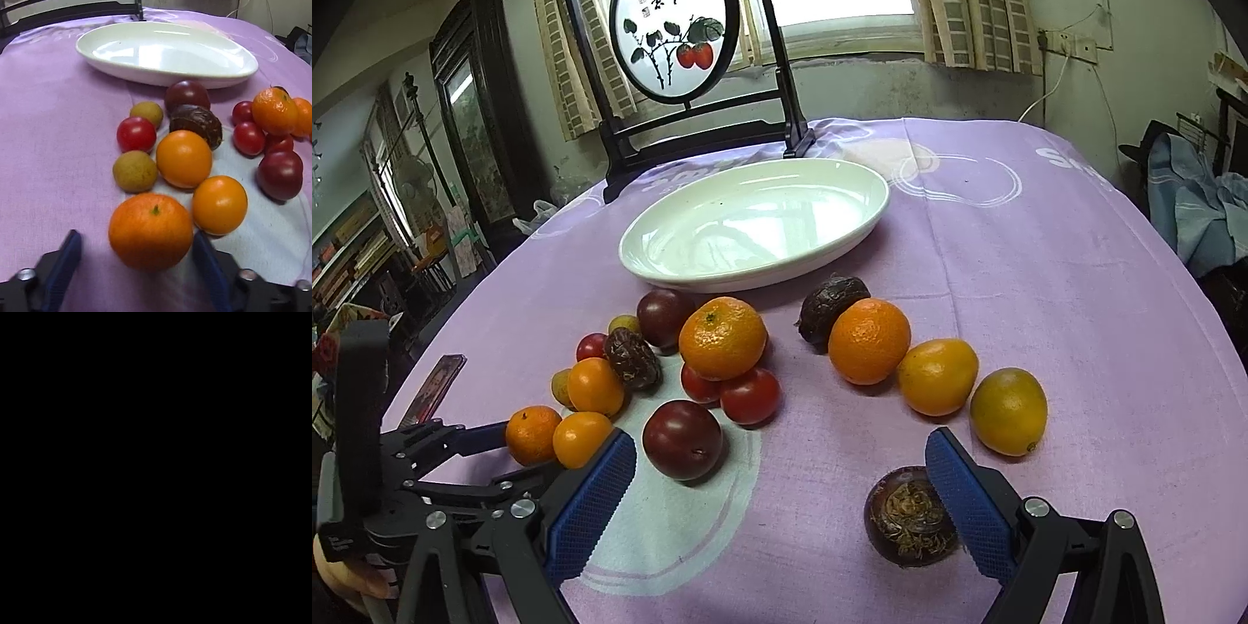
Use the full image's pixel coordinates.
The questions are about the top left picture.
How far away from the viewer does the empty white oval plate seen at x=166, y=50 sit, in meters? 0.278 m.
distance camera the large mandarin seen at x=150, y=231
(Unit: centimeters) 9.2 cm.
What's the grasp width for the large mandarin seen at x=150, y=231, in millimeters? 43 mm.
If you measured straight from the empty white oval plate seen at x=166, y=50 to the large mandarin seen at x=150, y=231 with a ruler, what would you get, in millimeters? 297 mm.
